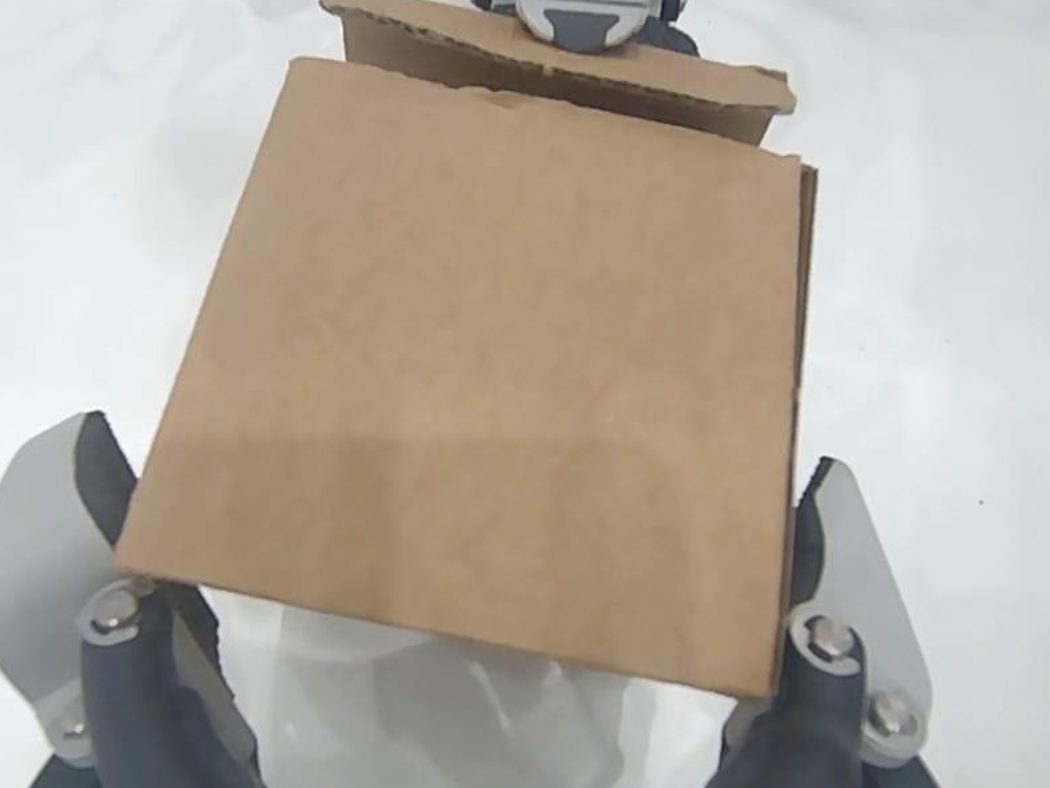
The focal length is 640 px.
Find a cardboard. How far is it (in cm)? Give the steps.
Pixel: (487, 385)
Opposite edges: (216, 271), (797, 393)
Apparent span = √((797 − 216)² + (393 − 271)²) = 594 px
Physical span ≈ 8.4 cm
Distance from the camera = focal length × physical span ÷ apparent span = 640 × 8.4 ÷ 594 = 9.1 cm
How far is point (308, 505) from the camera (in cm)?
7.9
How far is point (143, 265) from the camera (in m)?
0.174
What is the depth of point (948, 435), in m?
0.172
